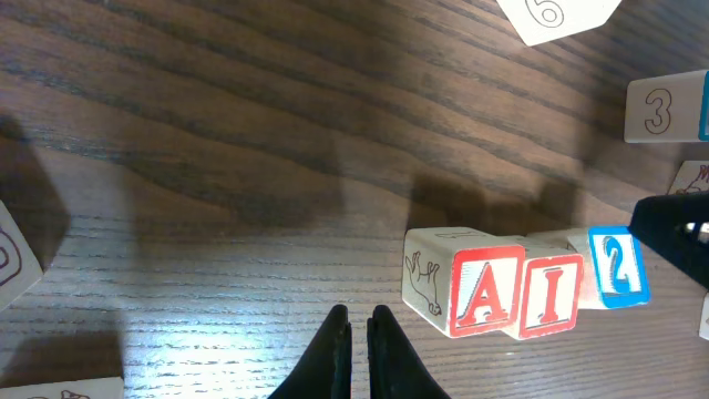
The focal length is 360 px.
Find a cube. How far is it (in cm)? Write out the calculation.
Location: (552, 269)
Edges: (542, 335), (546, 243)
Size in pixels = √((546 − 542)² + (335 − 243)²) = 92 px
Actual size ≈ 3.4 cm
Distance = focal length × actual size / size in pixels = 360 × 3.4 / 92 = 13.3 cm
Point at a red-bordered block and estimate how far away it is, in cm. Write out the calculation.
Location: (485, 278)
Edges: (483, 331), (489, 247)
Size in pixels = √((489 − 483)² + (331 − 247)²) = 84 px
Actual size ≈ 2.8 cm
Distance = focal length × actual size / size in pixels = 360 × 2.8 / 84 = 12.0 cm
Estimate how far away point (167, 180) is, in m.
0.103
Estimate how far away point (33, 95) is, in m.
0.089
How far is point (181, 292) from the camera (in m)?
0.108
